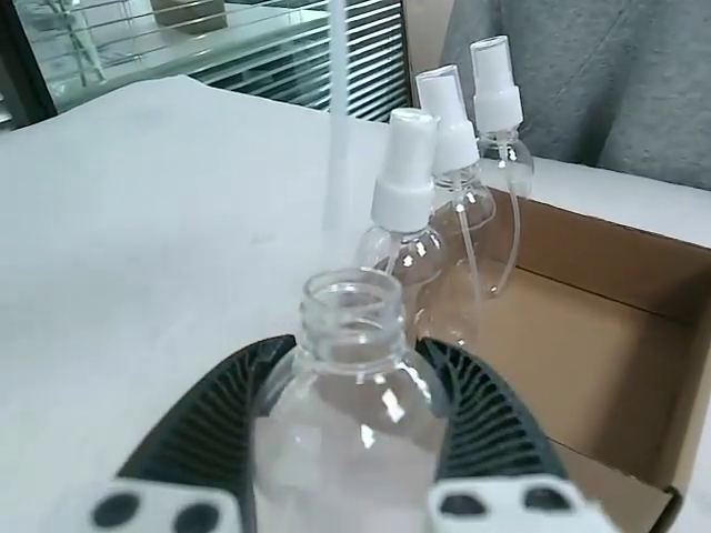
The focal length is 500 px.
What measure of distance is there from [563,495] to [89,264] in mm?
344

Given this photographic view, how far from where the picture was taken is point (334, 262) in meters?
0.339

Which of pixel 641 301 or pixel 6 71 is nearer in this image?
pixel 641 301

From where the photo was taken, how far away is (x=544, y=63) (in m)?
0.467

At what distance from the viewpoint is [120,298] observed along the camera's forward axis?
313 millimetres

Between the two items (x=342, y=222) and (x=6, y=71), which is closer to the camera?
(x=342, y=222)

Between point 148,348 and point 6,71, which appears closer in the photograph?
point 148,348

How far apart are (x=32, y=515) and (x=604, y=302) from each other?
31.2cm

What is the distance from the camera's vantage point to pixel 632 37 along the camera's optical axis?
40.9 cm

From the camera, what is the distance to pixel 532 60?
47.2 cm

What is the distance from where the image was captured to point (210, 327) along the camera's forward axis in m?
0.292

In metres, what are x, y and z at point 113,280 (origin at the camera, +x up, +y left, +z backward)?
(-0.009, 0.163, -0.326)

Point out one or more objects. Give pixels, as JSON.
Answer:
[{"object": "open bottle", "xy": [350, 434]}]

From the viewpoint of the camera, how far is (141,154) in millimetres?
484

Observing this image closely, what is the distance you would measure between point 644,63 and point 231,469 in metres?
0.454

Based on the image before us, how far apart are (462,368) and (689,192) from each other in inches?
15.92

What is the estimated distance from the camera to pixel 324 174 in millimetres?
447

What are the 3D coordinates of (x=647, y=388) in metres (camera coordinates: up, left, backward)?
(-0.061, -0.142, -0.253)
